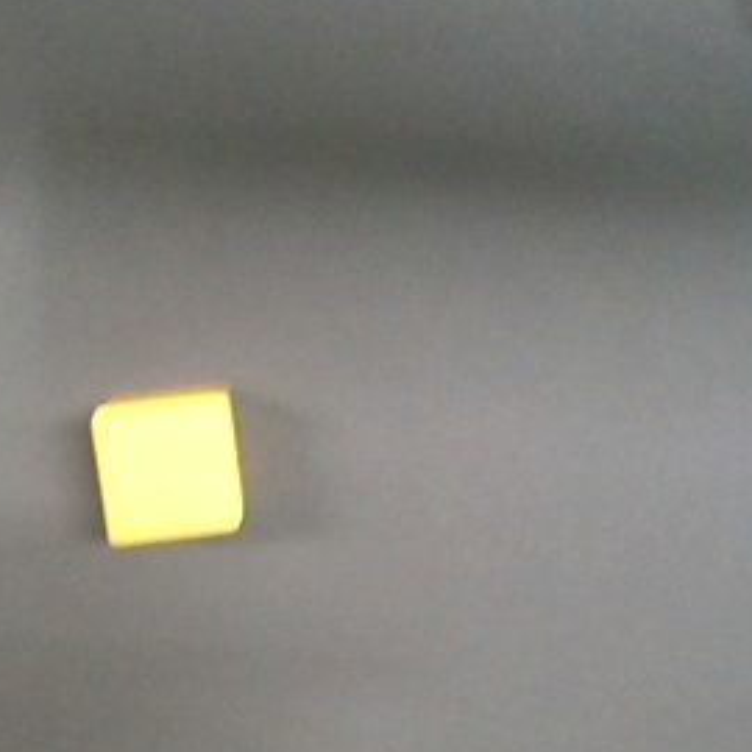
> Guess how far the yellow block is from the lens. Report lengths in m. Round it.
0.39 meters
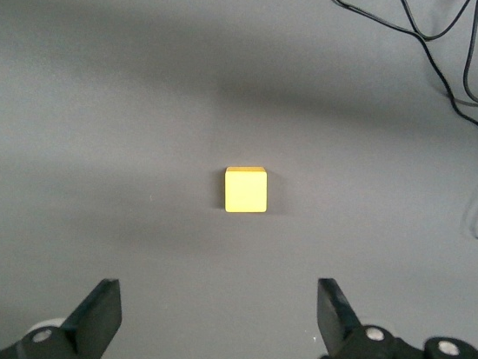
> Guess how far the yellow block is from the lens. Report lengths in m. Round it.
0.41 meters
